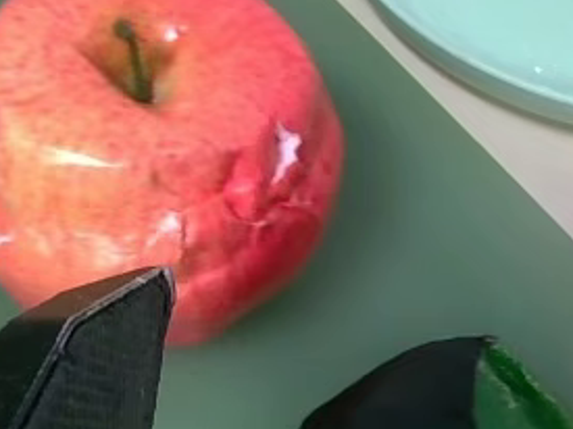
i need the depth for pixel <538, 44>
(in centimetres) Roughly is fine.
27 cm
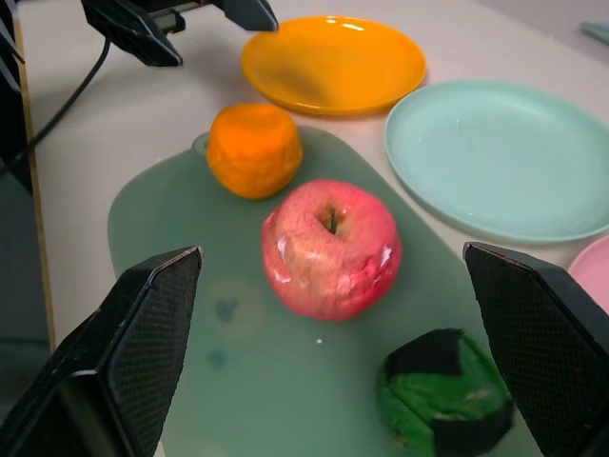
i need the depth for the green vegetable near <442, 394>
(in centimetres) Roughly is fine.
16 cm
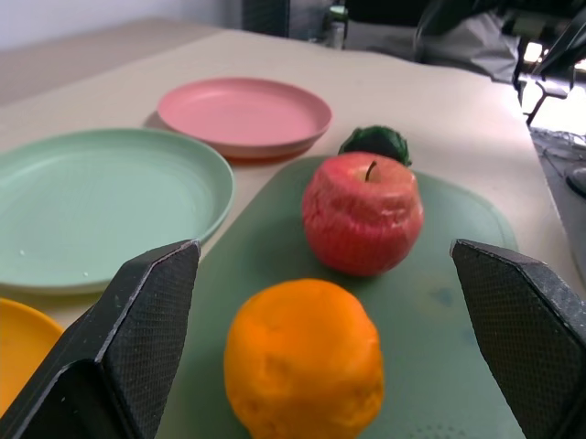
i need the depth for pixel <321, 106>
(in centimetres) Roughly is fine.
42 cm
